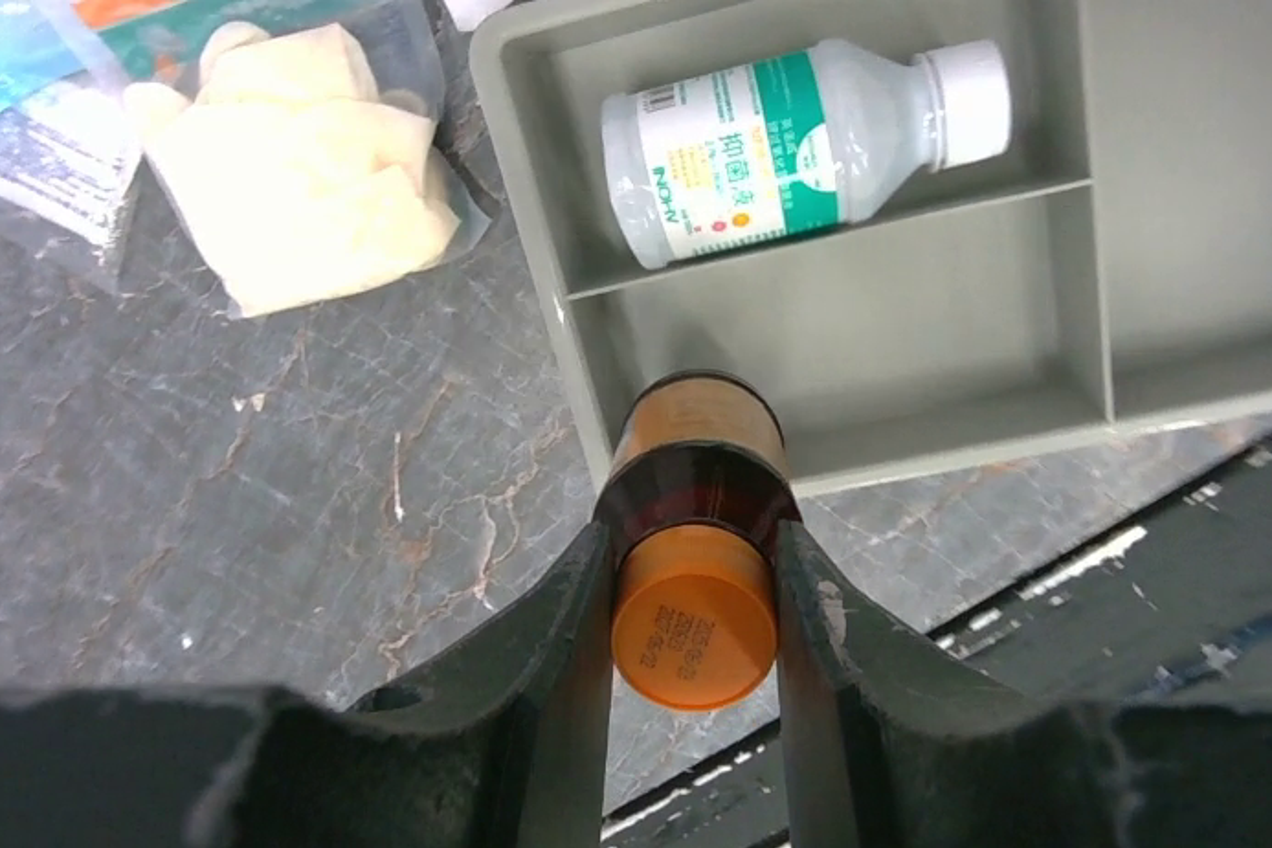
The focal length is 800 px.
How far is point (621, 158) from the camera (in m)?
0.194
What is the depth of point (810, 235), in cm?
21.4
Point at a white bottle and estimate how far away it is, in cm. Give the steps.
Pixel: (760, 151)
Edges: (609, 185), (1008, 92)
Apparent span = √((1008 − 609)² + (185 − 92)²) = 410 px
Real span ≈ 9.9 cm
Depth = focal length × real span ÷ apparent span = 800 × 9.9 ÷ 410 = 19.3 cm
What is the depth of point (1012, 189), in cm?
21.7
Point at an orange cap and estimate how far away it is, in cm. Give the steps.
Pixel: (696, 601)
Edges: (694, 525), (694, 709)
Apparent span = 709 − 525 = 184 px
Real span ≈ 3.1 cm
Depth = focal length × real span ÷ apparent span = 800 × 3.1 ÷ 184 = 13.5 cm
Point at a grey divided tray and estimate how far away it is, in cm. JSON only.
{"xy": [1171, 270], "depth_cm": 23.8}
